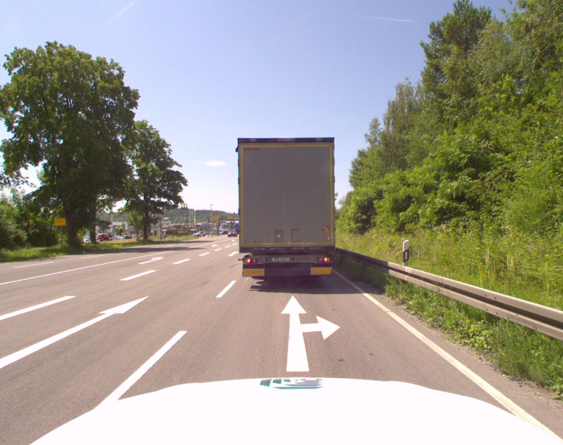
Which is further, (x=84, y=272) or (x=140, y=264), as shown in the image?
(x=140, y=264)

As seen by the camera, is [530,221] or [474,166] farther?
[474,166]

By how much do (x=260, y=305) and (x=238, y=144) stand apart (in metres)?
4.37

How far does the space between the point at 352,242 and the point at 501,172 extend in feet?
50.0

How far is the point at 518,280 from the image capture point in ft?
27.6

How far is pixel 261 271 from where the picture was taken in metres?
10.3

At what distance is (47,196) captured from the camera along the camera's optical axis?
3458 cm

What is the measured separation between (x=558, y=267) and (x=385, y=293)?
3.50 m

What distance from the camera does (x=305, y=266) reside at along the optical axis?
35.4ft

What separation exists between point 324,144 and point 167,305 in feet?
18.4

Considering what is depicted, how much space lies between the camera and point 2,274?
14.4 m

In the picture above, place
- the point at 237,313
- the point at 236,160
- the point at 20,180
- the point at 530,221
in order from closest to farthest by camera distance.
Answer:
the point at 237,313 < the point at 236,160 < the point at 530,221 < the point at 20,180

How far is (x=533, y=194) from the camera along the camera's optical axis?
466 inches

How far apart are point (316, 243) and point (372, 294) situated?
1952 millimetres

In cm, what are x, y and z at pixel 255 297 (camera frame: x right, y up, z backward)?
(-61, -175, -903)

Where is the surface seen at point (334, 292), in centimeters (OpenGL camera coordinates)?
(131, -174, -953)

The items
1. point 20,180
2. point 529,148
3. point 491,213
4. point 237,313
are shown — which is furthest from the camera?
point 20,180

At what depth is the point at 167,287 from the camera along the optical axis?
10834 mm

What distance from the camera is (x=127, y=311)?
7491 mm

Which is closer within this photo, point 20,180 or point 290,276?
point 290,276

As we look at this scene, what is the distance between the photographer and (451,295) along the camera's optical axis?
6033 mm

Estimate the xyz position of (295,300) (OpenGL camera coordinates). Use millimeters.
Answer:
(300, -1721, -8477)

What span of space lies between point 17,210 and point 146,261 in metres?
25.6
